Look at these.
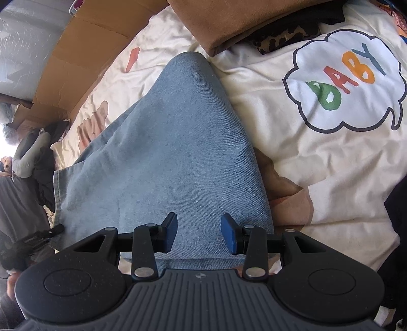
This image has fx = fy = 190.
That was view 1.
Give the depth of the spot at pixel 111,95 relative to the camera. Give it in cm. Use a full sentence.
In this image, the depth of the spot at pixel 111,95 is roughly 43cm.
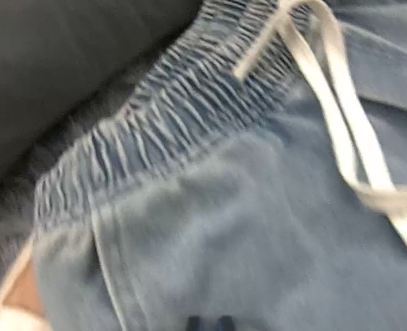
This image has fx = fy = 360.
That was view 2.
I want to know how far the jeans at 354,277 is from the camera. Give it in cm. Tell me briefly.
The jeans at 354,277 lie at roughly 14cm from the camera.
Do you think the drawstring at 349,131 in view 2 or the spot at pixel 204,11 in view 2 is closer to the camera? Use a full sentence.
Comparing the drawstring at 349,131 in view 2 and the spot at pixel 204,11 in view 2, the smaller distance from the camera belongs to the drawstring at 349,131 in view 2.
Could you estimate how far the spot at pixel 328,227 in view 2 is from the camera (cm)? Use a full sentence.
Measured from the camera, the spot at pixel 328,227 in view 2 is 15cm away.
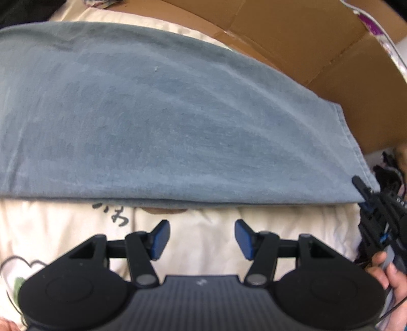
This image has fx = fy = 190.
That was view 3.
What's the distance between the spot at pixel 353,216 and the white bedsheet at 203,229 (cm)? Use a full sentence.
The direct distance between the spot at pixel 353,216 and the white bedsheet at 203,229 works out to 29cm.
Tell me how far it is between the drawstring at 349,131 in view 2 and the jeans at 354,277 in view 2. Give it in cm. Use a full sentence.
A straight line from the drawstring at 349,131 in view 2 to the jeans at 354,277 in view 2 would be 8cm long.
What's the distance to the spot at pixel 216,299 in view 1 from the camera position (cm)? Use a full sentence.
The camera's distance to the spot at pixel 216,299 in view 1 comes out to 5cm.
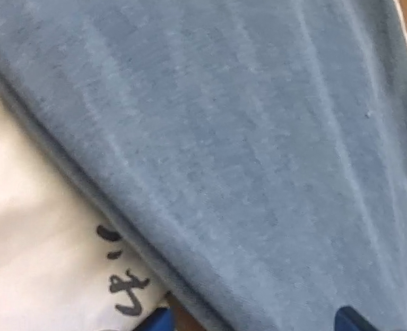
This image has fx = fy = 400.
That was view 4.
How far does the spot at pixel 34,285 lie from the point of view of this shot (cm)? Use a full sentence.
The spot at pixel 34,285 appears at a camera distance of 13cm.
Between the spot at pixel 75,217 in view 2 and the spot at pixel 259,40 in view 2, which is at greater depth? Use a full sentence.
Given the spot at pixel 75,217 in view 2 and the spot at pixel 259,40 in view 2, the farther one from the lens is the spot at pixel 259,40 in view 2.
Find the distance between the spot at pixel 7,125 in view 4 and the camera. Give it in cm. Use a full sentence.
The spot at pixel 7,125 in view 4 appears at a camera distance of 13cm.
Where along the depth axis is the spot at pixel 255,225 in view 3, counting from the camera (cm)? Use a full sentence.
The camera's distance to the spot at pixel 255,225 in view 3 comes out to 21cm.
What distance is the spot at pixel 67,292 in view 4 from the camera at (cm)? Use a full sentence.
The camera is separated from the spot at pixel 67,292 in view 4 by 14cm.
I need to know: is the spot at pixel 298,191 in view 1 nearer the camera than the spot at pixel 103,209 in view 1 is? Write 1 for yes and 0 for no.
1
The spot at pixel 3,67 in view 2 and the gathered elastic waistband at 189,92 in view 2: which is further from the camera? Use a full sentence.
Between the gathered elastic waistband at 189,92 in view 2 and the spot at pixel 3,67 in view 2, the one that lies farther from the camera is the gathered elastic waistband at 189,92 in view 2.
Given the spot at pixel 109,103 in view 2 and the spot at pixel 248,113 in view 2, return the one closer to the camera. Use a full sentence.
Looking at the spot at pixel 109,103 in view 2 and the spot at pixel 248,113 in view 2, the camera sits closer to the spot at pixel 248,113 in view 2.
